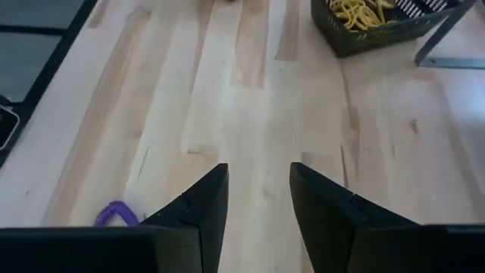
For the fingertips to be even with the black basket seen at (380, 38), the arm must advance 230 mm.
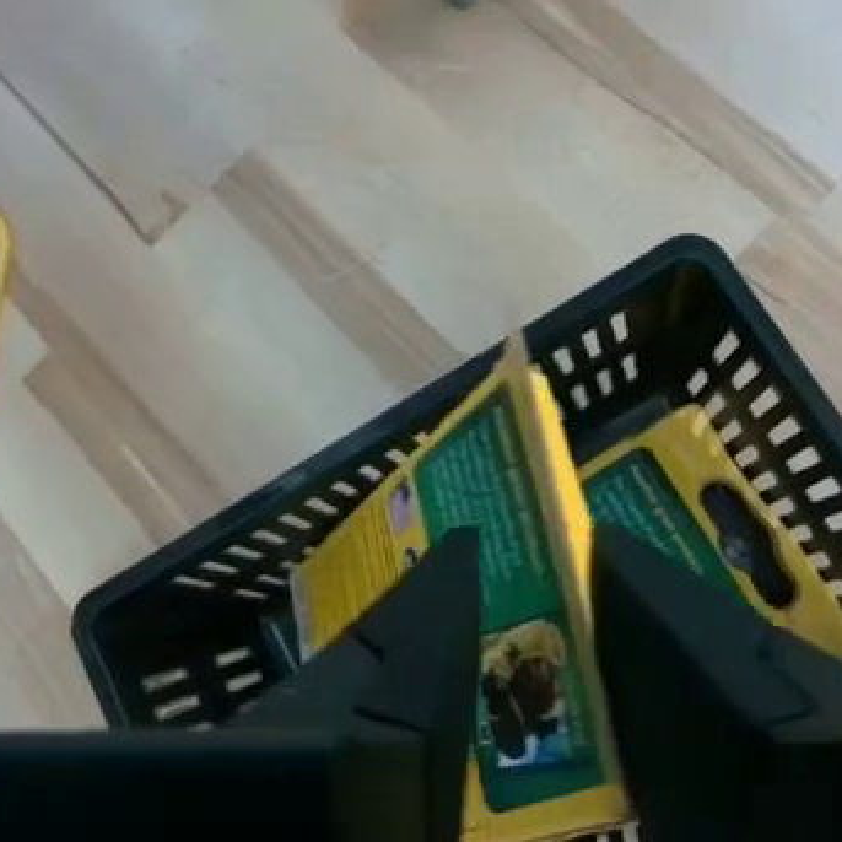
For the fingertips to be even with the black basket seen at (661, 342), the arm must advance 78 mm.
